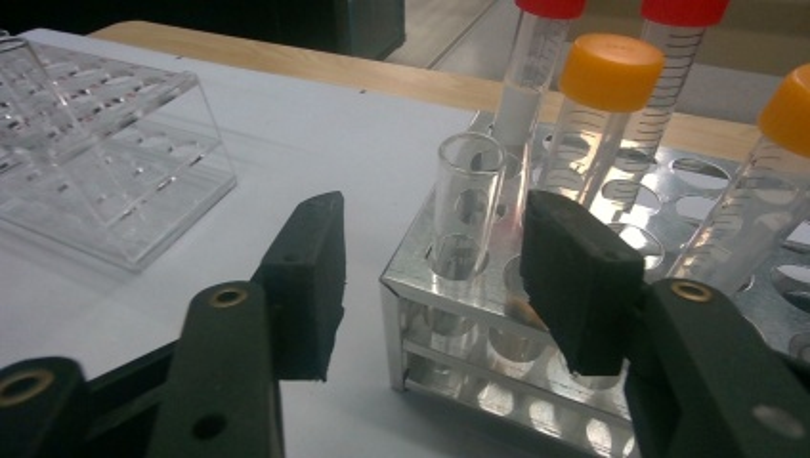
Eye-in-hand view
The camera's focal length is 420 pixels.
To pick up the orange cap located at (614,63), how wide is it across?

approx. 2.0 cm

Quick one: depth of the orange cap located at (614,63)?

approx. 9.0 cm

